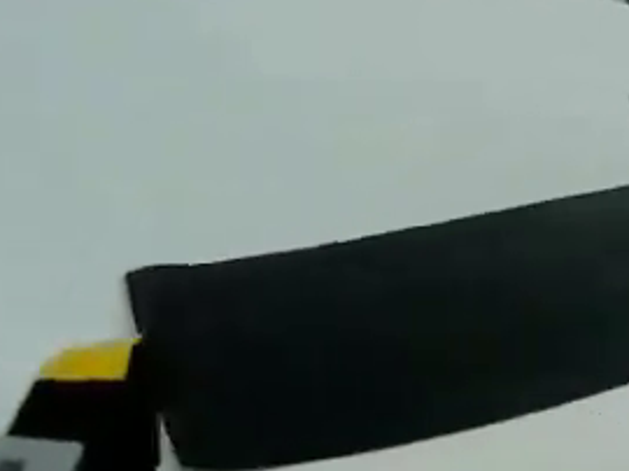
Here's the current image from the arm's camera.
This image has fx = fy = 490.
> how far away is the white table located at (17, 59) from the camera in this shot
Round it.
29 centimeters
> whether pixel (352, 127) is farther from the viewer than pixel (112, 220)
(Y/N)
Y
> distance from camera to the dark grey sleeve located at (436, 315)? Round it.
21 centimeters
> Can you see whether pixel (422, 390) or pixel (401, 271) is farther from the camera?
pixel (401, 271)
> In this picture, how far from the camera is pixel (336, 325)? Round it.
20 centimeters
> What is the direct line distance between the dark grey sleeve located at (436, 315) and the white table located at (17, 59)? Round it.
31 centimeters
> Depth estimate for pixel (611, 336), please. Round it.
21 centimeters
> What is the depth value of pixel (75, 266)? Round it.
20 centimeters
